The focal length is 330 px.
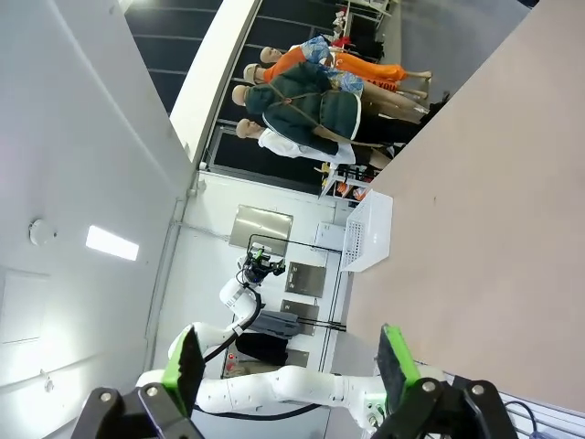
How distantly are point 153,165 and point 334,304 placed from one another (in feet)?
8.740

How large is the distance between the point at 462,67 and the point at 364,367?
275.0 cm

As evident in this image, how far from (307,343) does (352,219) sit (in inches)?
123.42

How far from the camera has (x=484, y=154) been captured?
0.527 m

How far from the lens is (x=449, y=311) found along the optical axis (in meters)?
0.556

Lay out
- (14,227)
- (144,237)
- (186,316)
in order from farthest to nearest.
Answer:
(186,316), (144,237), (14,227)

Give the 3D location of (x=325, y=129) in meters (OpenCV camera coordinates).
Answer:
(0.213, -0.689, 2.162)

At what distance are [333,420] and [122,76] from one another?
393.6 centimetres

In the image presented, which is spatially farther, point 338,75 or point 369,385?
point 338,75

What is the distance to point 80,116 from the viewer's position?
1.633 meters

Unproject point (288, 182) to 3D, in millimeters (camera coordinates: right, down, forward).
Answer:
(-78, -646, 4334)

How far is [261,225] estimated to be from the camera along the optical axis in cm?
416.5

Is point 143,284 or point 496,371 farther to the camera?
point 143,284

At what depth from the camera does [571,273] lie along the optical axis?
290mm

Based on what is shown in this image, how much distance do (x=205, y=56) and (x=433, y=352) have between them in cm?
450.7

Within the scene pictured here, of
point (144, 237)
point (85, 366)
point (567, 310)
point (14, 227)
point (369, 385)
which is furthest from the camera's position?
point (144, 237)

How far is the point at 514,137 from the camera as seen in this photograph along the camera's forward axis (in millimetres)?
441

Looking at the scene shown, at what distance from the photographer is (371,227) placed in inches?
37.12

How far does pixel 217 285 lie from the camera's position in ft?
12.798

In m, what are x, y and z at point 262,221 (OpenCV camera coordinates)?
(-0.398, -0.123, 4.176)

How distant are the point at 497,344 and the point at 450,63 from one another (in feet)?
8.949

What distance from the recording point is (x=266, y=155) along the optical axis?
434.8 centimetres

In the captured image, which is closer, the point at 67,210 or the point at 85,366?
the point at 67,210
